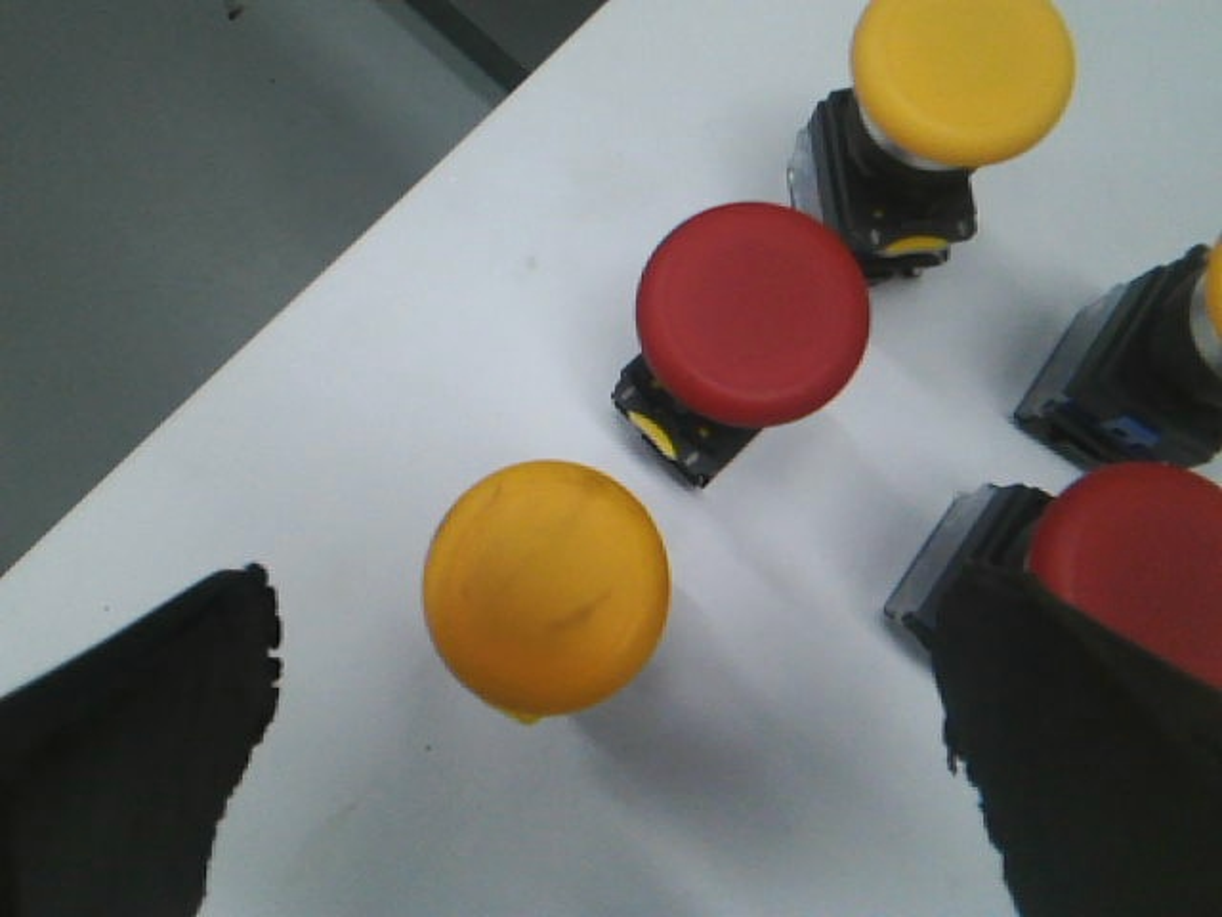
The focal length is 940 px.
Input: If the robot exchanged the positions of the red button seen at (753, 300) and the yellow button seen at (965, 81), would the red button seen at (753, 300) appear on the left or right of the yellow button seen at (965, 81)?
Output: right
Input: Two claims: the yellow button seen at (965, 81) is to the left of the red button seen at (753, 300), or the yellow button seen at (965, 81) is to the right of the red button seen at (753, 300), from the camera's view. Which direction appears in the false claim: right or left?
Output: left
